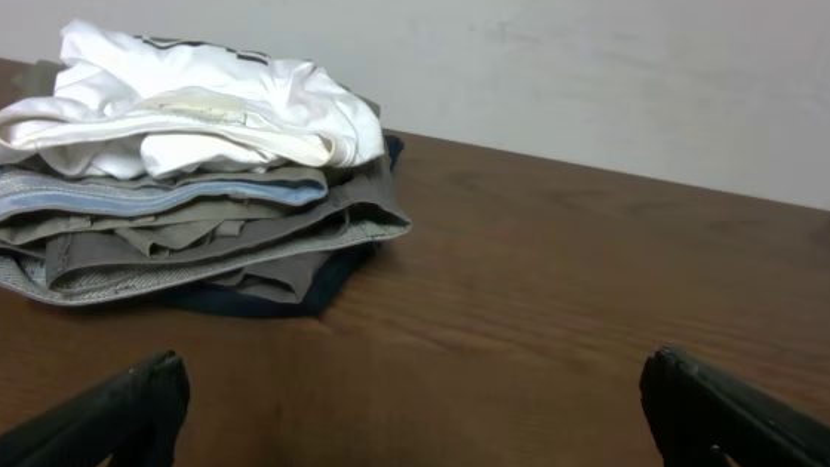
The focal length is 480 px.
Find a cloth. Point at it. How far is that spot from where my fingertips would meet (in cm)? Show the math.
Where the fingertips would meet: pixel (412, 374), depth ~ 9.5 cm
Cloth: pixel (162, 108), depth ~ 30.5 cm
Forward = object depth - fingertip depth = 30.5 - 9.5 = 21.0 cm
Right of the fingertips ~ -16.2 cm
Down from the fingertips ~ -9.4 cm
Straight-line distance = sqrt(forward**2 + right**2 + down**2) = sqrt(21.0**2 + (-16.2)**2 + (-9.4)**2) = 28.1 cm
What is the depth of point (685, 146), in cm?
62.1
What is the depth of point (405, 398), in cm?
28.6
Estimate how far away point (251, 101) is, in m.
0.35
